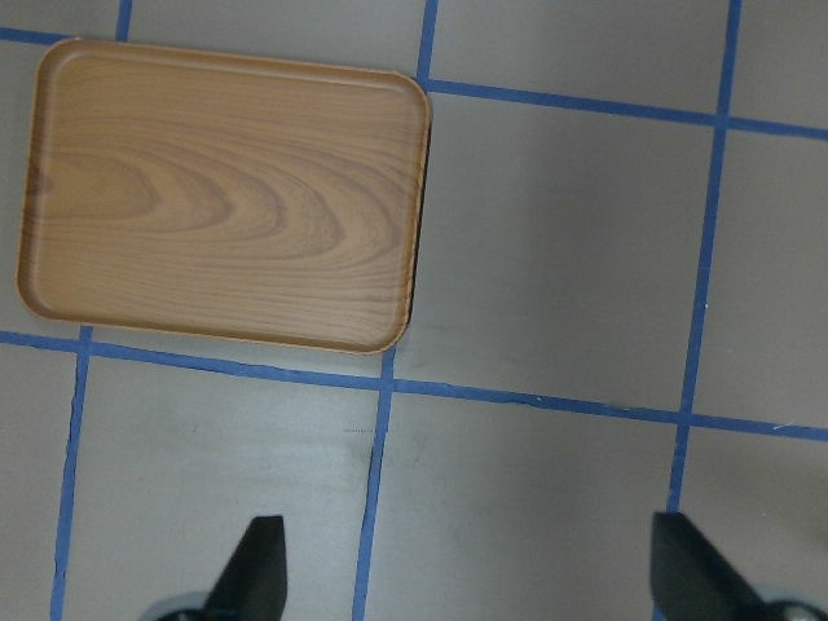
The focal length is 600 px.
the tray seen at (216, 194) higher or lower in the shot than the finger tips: higher
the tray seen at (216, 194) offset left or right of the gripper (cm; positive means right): -17.2
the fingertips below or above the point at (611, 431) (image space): below
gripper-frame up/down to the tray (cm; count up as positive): 11.7
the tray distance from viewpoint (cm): 47.6
